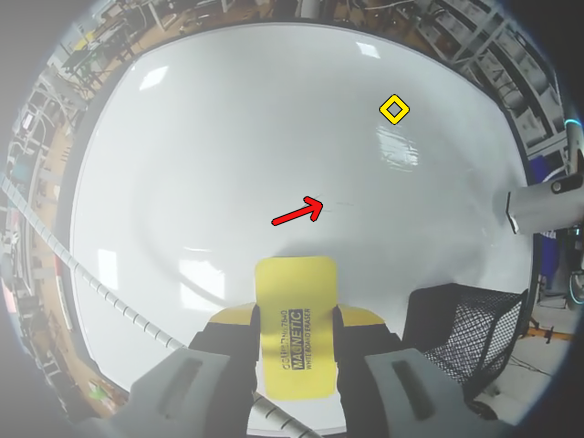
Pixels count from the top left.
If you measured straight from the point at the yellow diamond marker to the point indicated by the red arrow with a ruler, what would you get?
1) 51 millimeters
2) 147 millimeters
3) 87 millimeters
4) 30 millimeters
2

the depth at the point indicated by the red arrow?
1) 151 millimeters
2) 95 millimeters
1

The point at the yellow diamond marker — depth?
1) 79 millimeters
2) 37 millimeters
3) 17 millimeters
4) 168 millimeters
4

